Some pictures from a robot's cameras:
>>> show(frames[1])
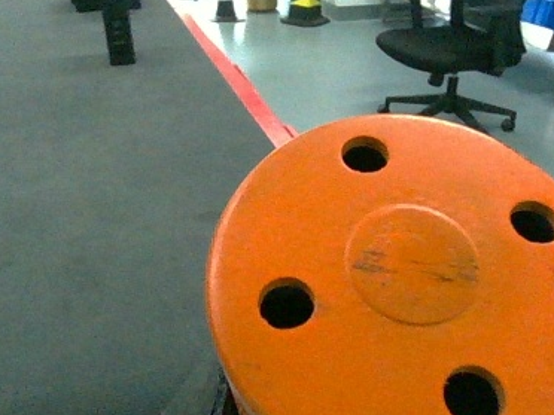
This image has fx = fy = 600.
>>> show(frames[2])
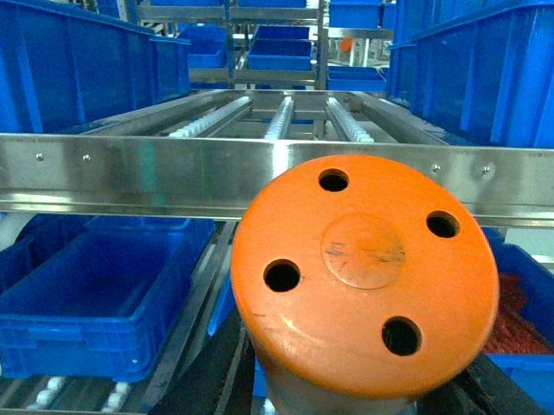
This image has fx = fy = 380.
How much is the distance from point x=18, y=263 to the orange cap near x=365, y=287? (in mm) 1264 mm
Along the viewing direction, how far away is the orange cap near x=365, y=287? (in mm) 62 mm
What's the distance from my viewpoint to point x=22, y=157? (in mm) 460 mm
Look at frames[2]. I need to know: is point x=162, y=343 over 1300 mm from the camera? No
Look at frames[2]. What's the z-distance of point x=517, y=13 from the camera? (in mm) 414 mm
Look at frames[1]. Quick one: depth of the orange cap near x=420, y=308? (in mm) 63 mm
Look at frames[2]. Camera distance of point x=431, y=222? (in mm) 70 mm
